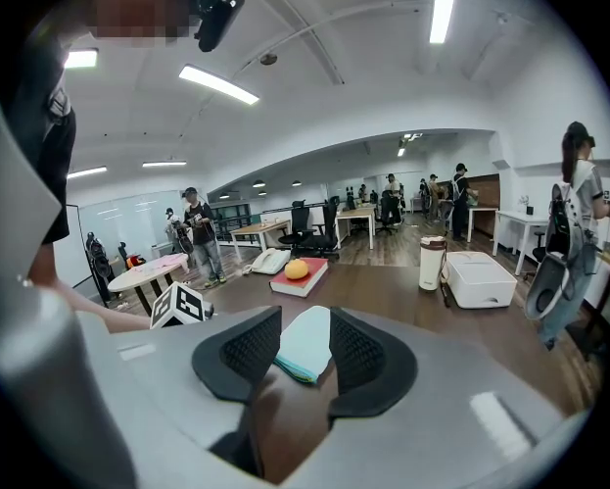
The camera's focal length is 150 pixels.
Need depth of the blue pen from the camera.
not found

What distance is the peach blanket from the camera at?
can't see any peach blanket

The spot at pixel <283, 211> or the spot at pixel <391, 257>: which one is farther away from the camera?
the spot at pixel <283, 211>

